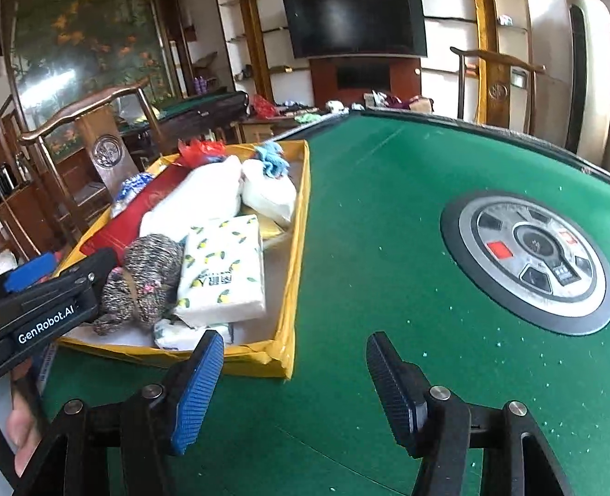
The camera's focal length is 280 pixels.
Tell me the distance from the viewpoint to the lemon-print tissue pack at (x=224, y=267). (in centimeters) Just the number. 16.9
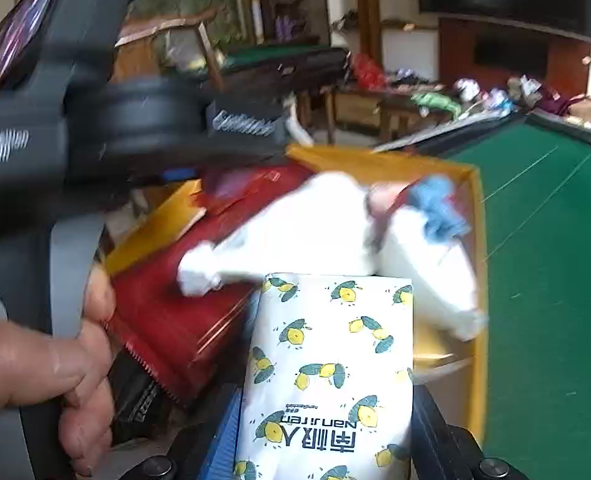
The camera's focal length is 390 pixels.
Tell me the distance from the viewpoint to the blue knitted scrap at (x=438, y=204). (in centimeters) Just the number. 18.9
